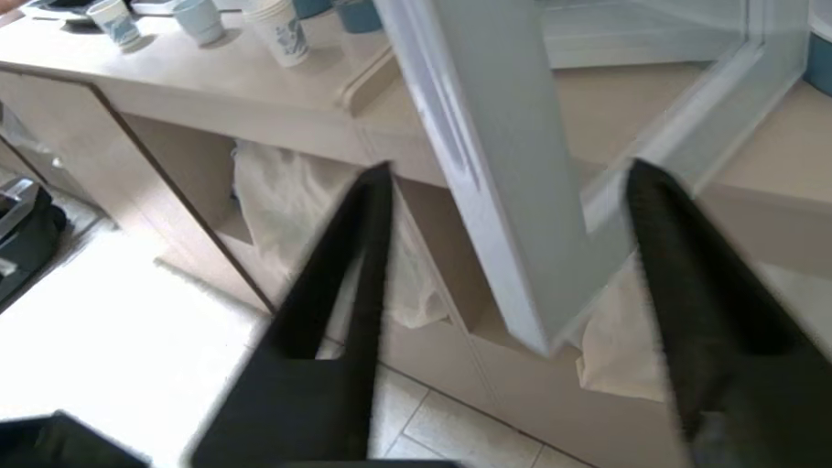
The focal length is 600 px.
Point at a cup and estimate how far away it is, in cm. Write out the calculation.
Position in the image: (272, 17)
Edges: (258, 36), (299, 21)
Apparent span = √((299 - 258)² + (36 - 21)²) = 44 px
Real span ≈ 6.6 cm
Distance from the camera = focal length · real span / apparent span = 600 · 6.6 / 44 = 90.0 cm
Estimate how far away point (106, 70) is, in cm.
118.7
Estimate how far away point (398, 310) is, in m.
1.17
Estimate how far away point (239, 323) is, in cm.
184.9
